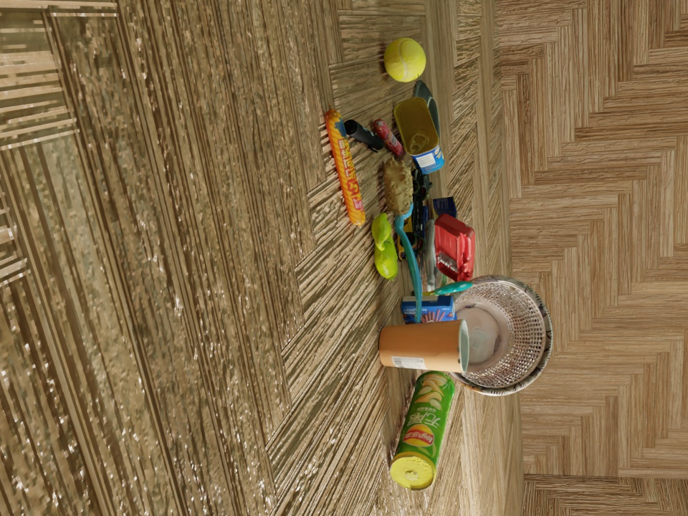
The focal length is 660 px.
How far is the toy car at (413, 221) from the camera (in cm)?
107.5
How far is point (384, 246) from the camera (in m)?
0.919
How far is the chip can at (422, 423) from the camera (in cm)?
107.3
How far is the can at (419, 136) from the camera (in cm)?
108.6
